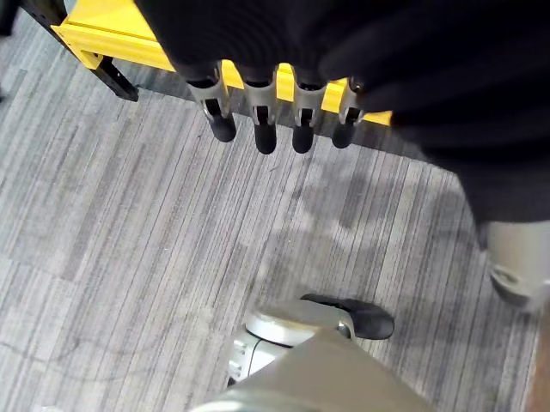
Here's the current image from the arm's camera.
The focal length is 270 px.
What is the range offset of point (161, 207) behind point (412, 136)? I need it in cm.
55.3
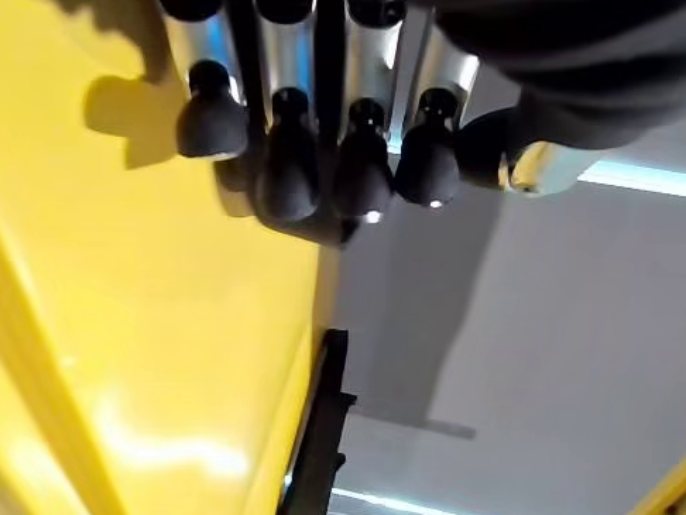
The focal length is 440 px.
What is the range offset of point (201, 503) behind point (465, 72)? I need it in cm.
8.1
